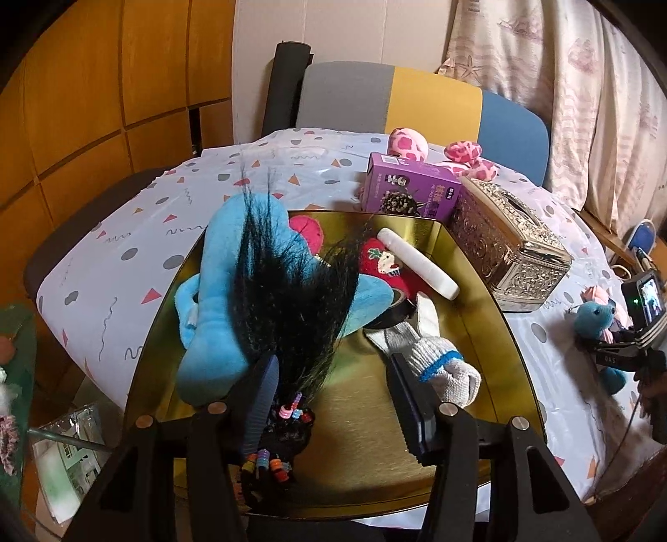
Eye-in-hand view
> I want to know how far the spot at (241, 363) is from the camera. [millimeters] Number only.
143
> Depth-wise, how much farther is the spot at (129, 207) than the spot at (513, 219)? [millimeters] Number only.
194
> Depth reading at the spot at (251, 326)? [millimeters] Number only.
133
